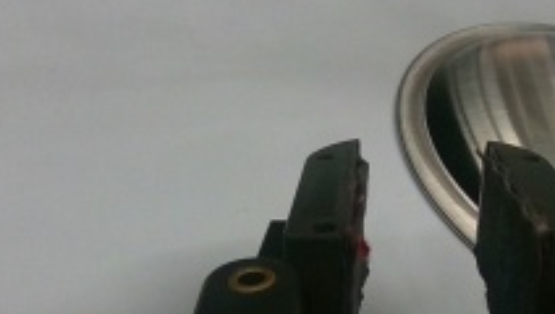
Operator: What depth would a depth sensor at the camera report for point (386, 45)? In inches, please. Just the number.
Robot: 8.4
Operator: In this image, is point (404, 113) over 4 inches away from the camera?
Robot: yes
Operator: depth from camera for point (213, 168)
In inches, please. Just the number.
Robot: 6.4
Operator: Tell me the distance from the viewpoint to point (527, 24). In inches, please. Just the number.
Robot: 8.8
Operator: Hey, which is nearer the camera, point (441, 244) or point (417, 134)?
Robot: point (441, 244)
